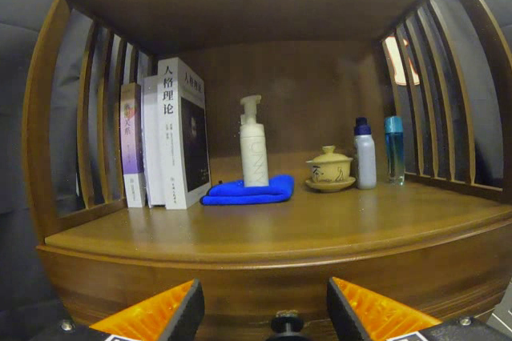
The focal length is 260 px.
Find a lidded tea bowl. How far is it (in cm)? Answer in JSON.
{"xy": [331, 169], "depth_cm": 42.7}
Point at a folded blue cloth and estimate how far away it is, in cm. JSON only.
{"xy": [249, 191], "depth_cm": 39.7}
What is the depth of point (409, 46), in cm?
39.5
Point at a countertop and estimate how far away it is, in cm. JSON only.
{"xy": [288, 226], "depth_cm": 26.6}
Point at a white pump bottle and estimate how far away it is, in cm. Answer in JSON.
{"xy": [255, 142], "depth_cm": 43.4}
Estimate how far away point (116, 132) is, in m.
0.387
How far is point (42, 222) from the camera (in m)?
0.211
